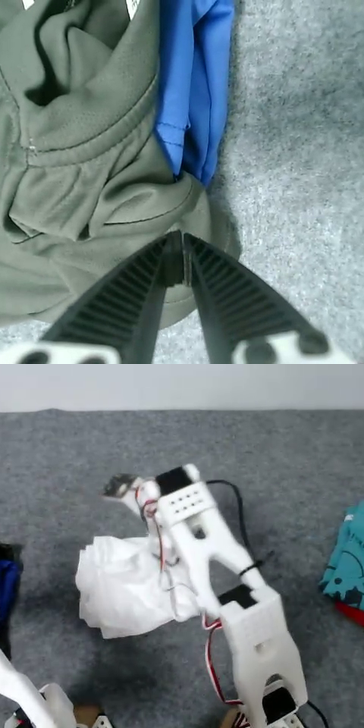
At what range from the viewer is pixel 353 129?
172 mm

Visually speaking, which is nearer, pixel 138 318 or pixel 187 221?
pixel 138 318

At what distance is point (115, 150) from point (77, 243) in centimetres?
5.7

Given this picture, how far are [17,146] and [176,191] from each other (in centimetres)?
6.0

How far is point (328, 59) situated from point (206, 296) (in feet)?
0.445

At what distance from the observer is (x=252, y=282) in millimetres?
99

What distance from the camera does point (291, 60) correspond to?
17.3 cm

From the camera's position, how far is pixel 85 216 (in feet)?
0.425

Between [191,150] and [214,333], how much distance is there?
94mm

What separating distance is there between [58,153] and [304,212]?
129 millimetres

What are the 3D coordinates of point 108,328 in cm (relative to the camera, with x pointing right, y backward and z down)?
(-1.8, -8.5, 3.6)

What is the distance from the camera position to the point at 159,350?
0.720 feet

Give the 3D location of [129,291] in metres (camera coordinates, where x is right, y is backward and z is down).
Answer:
(-0.015, -0.098, 0.031)

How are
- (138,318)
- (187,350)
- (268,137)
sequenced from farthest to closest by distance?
(187,350)
(268,137)
(138,318)

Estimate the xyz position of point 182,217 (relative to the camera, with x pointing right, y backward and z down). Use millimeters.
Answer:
(0, -158, 17)

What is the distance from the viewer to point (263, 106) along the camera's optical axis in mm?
180

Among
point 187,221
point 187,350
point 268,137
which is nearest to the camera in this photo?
point 187,221

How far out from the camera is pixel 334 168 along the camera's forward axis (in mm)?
177

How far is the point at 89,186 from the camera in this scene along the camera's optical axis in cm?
12.8

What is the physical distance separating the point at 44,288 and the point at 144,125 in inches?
5.08

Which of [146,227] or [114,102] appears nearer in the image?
[114,102]

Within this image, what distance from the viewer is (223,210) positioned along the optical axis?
194 mm
